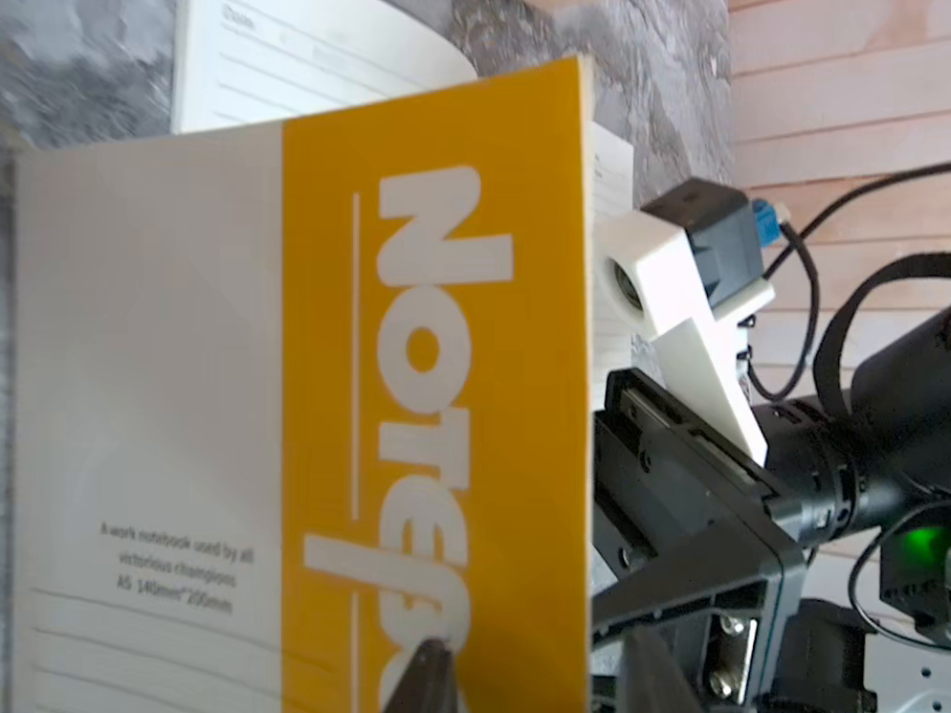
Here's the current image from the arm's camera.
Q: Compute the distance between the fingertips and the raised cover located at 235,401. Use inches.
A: 2.6 inches.
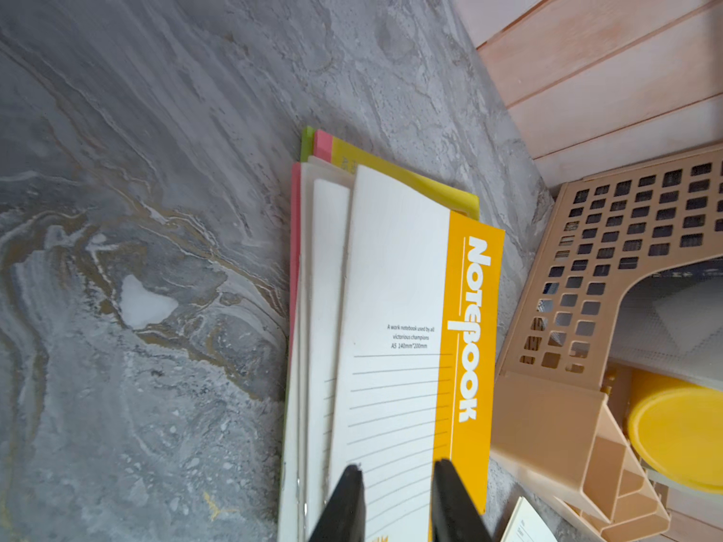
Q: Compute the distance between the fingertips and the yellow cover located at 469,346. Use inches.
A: 5.2 inches.
